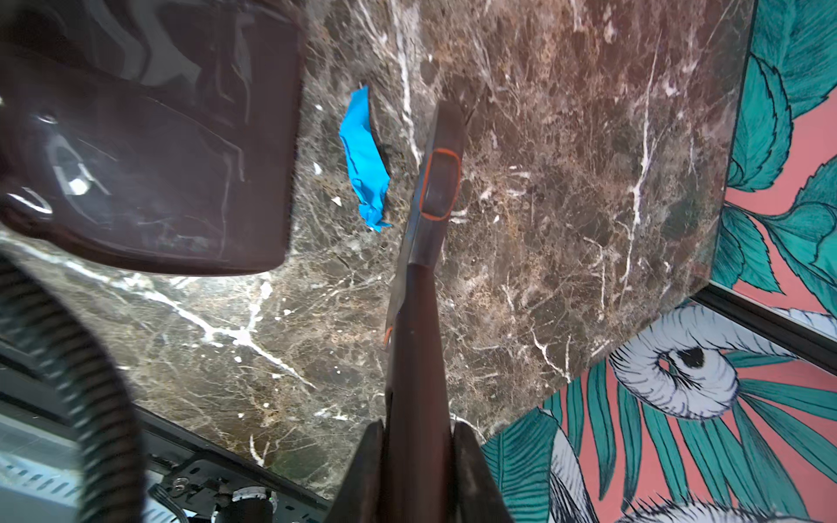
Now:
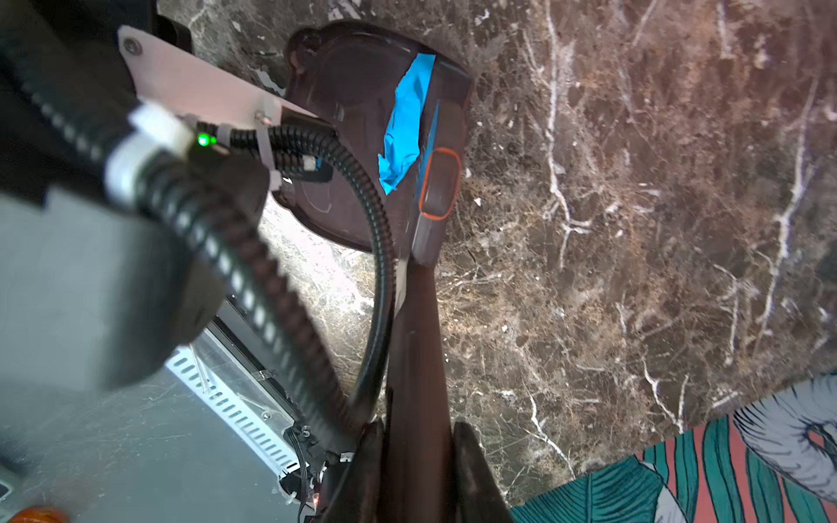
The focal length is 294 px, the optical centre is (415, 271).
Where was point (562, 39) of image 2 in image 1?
[402, 1]
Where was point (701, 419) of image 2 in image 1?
[583, 368]
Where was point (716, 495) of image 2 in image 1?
[596, 427]
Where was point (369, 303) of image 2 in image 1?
[225, 333]
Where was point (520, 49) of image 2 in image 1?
[353, 10]
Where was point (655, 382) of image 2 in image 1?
[544, 347]
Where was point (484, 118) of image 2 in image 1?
[324, 100]
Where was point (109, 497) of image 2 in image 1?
out of view
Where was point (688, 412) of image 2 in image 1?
[573, 364]
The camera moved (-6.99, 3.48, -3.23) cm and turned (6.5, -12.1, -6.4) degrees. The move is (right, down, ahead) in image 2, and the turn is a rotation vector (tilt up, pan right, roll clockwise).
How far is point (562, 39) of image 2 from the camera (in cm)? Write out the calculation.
In image 1: (402, 1)
Lens distortion: small, but non-square pixels can throw off triangulation
Estimated depth ≈ 24.9 cm
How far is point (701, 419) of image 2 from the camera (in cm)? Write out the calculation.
In image 1: (583, 368)
Lens distortion: small, but non-square pixels can throw off triangulation
Estimated depth ≈ 44.6 cm
